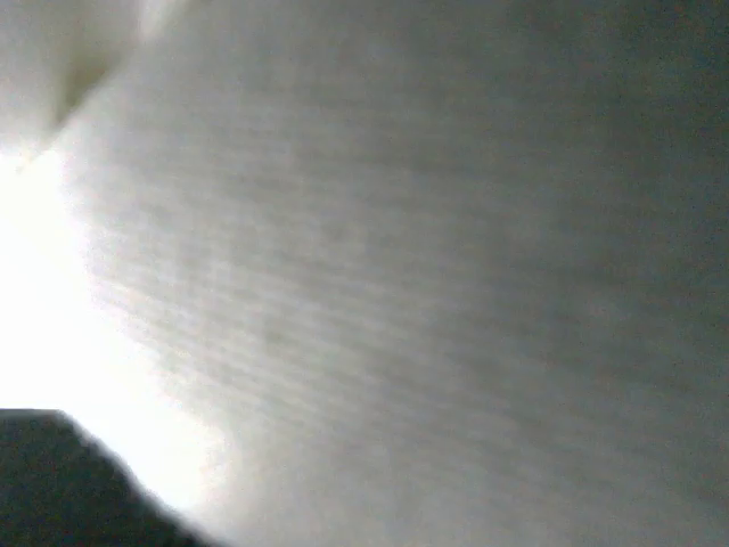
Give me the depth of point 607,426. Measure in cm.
Around 1.5 cm
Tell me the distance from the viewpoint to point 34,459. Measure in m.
Around 0.031 m
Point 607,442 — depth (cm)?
Around 1.5 cm
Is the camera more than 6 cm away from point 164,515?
No
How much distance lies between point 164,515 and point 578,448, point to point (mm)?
Around 24 mm
